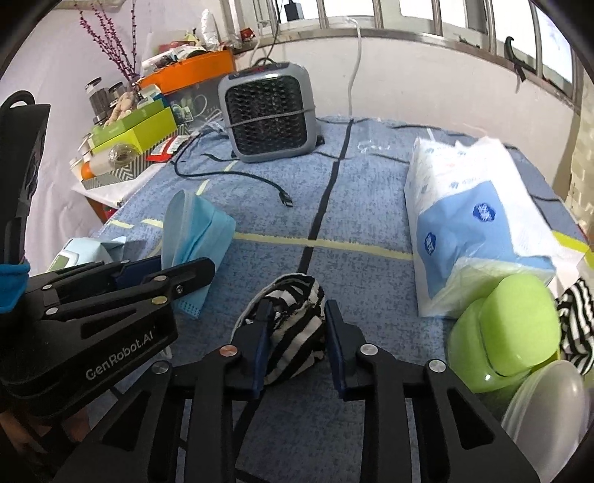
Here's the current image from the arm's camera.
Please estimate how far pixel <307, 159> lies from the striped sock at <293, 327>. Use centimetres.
Somewhere around 22.5 centimetres.

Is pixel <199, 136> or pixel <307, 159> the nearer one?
Pixel <307, 159>, I think.

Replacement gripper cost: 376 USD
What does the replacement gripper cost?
376 USD

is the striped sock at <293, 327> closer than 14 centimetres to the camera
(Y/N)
Y

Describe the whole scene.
A black gripper reaches over a blue cloth-covered surface and holds a black-and-white bundle between its jaws. Around it are a blue face mask on another gripper, a grey heater-like device, a white and blue plastic package and a green container. Boxes and assorted items are piled at the back left, near a railing along the wall.

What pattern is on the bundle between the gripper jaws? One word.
Striped

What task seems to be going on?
Picking up a rolled fabric item

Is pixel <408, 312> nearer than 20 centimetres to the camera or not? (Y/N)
Y

